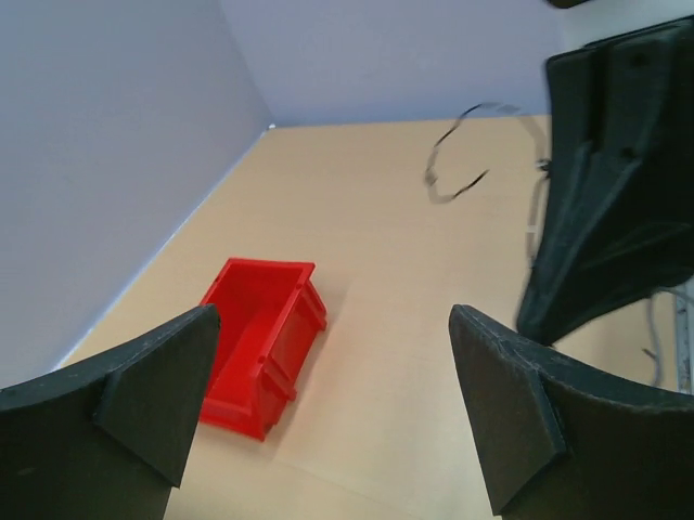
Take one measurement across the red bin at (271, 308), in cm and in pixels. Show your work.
Real size ≈ 18.8 cm
Edges: (255, 437), (267, 261)
Apparent size = √((267 - 255)² + (437 - 261)²) = 176 px
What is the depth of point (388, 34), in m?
0.692
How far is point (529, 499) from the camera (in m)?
0.087
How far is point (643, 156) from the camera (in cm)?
15.8
